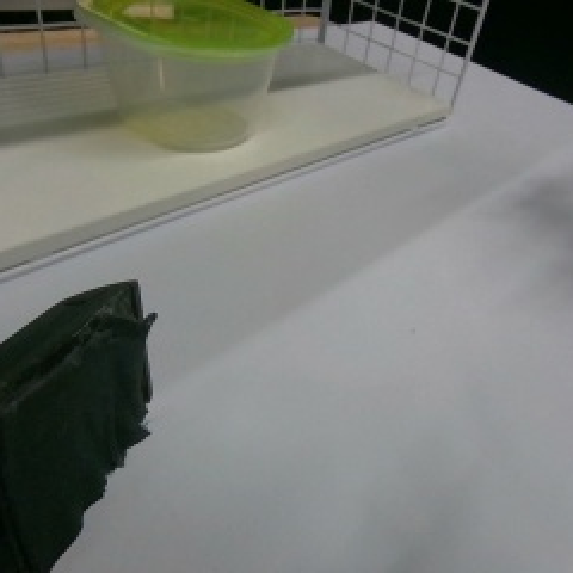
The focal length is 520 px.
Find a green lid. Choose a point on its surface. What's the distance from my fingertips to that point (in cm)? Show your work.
Where the fingertips would meet: pixel (392, 321), depth ≈ 11.4 cm
Green lid: pixel (216, 29), depth ≈ 29.3 cm
Forward = object depth - fingertip depth = 29.3 - 11.4 = 17.9 cm
Right of the fingertips ≈ -8.5 cm
Down from the fingertips ≈ -15.3 cm
Total distance = √(forward² + right² + down²) = √(17.9² + (-8.5)² + (-15.3)²) = 25.0 cm
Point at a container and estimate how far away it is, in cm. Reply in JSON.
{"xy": [192, 51], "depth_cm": 23.8}
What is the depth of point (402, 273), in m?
0.27
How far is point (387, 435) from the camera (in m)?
0.19
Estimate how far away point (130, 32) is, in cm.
23.7
